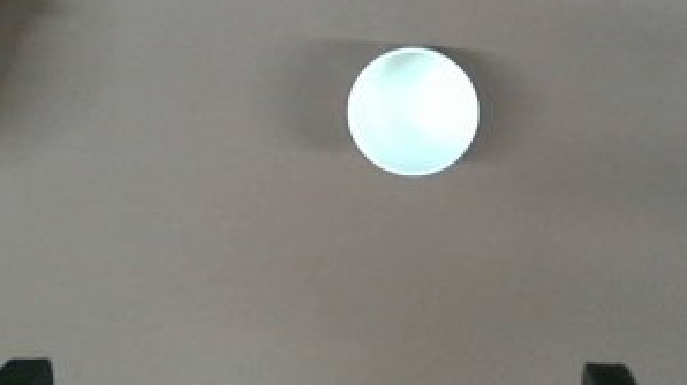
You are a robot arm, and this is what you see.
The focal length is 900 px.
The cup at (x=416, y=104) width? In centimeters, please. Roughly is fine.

8 cm

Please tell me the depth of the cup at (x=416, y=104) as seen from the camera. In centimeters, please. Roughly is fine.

54 cm

